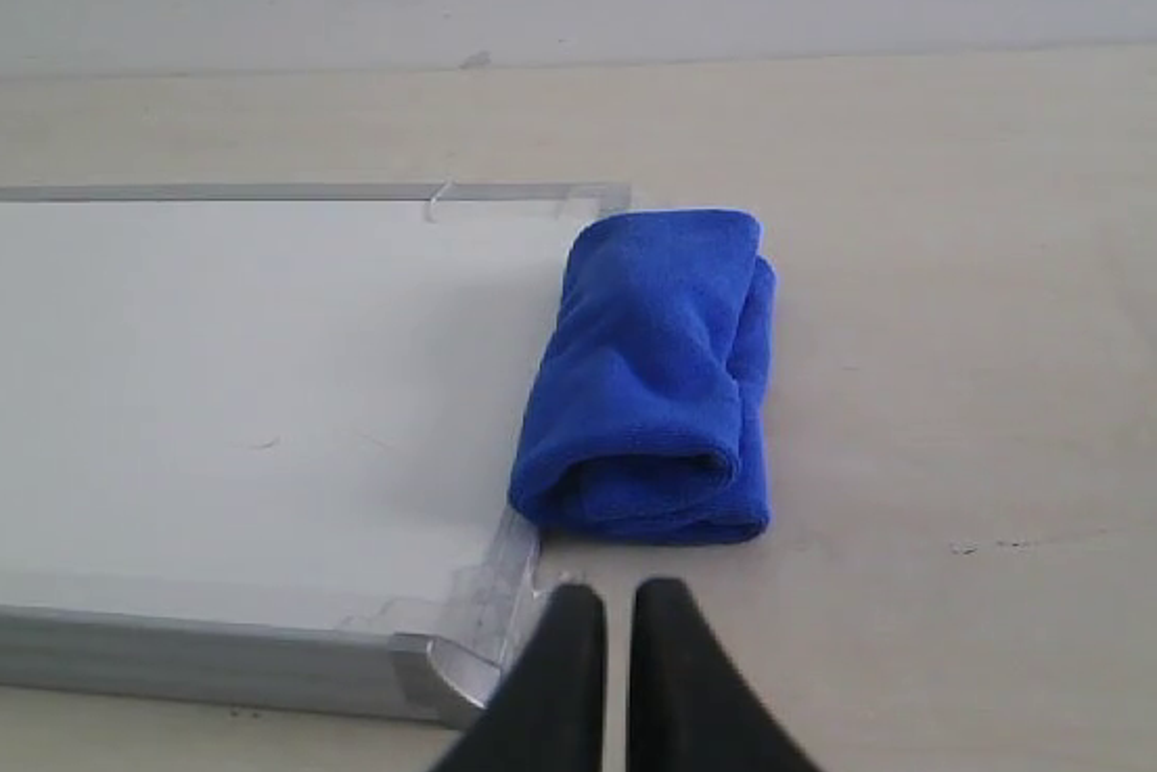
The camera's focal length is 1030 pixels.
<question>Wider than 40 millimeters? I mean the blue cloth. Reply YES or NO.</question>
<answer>YES.</answer>
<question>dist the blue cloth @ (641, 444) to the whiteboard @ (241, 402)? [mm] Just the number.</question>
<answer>185</answer>
